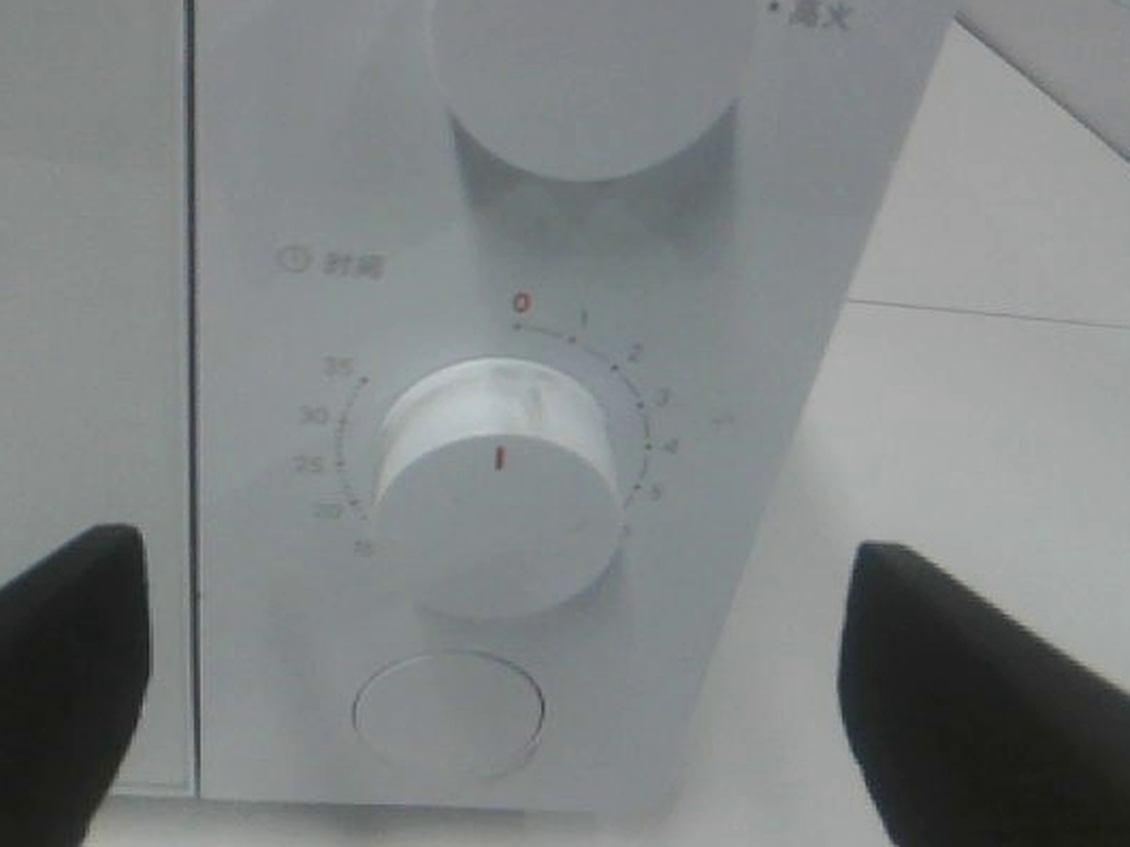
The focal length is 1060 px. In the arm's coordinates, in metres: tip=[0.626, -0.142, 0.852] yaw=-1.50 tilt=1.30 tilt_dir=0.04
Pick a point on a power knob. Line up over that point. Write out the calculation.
Power knob: at (593, 7)
Spot straight below the gripper: below the picture
Offset right in the picture ≈ 0.000 m
Offset up in the picture ≈ 0.034 m
Picture right, in the arm's axes = (cos(yaw), sin(yaw)) = (cos(-1.50), sin(-1.50)) = (0.071, -0.997)
Picture up, in the arm's axes = (-sin(yaw), cos(yaw)) = (0.997, 0.071)
Move = offset right · picture right + offset up · picture up = 0.000 · (0.071, -0.997) + 0.034 · (0.997, 0.071) = (0.034, 0.002) m
New position = tip + move = (0.626, -0.142) + (0.034, 0.002) = (0.660, -0.140) m
Distance to move = √(0.034² + 0.002²) = 0.034 m
Lined up before the move (within 0.02 m)? 0.034 ≥ 0.02, so no
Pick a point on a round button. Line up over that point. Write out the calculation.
Round button: at (448, 717)
Spot straight below the gripper: below the picture
Offset right in the picture ≈ 0.001 m
Offset up in the picture ≈ 0.035 m
Picture right, in the arm's axes = (cos(yaw), sin(yaw)) = (cos(-1.50), sin(-1.50)) = (0.071, -0.997)
Picture up, in the arm's axes = (-sin(yaw), cos(yaw)) = (0.997, 0.071)
Move = offset right · picture right + offset up · picture up = 0.001 · (0.071, -0.997) + 0.035 · (0.997, 0.071) = (0.035, 0.001) m
New position = tip + move = (0.626, -0.142) + (0.035, 0.001) = (0.661, -0.141) m
Distance to move = √(0.035² + 0.001²) = 0.035 m
Lined up before the move (within 0.02 m)? 0.035 ≥ 0.02, so no
